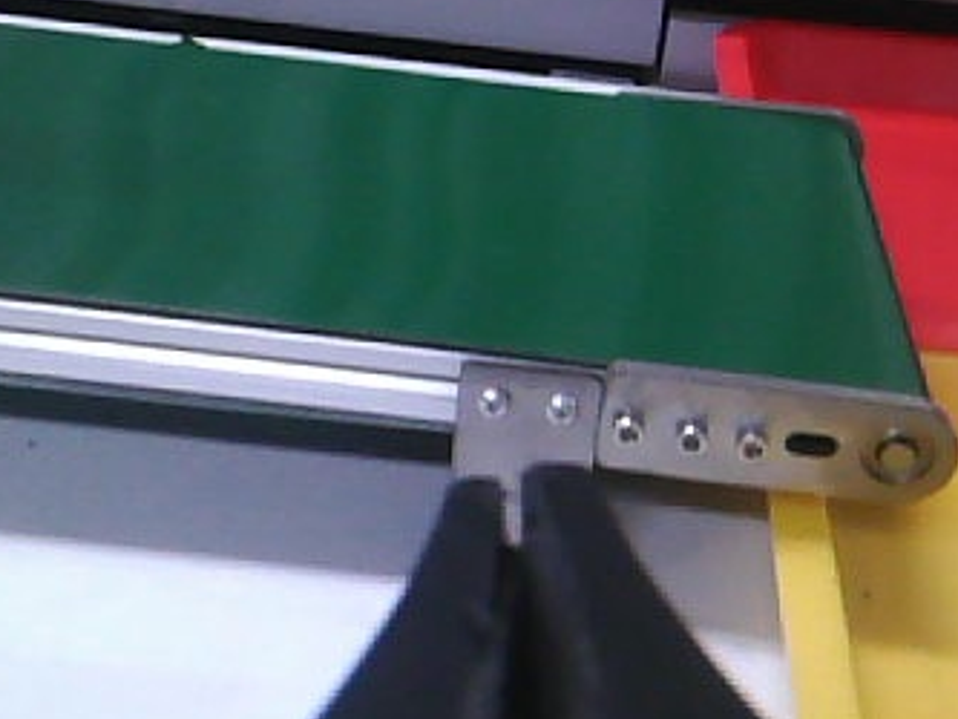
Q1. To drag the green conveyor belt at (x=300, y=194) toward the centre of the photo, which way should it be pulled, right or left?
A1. right

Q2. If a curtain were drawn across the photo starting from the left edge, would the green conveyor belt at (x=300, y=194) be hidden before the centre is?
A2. yes

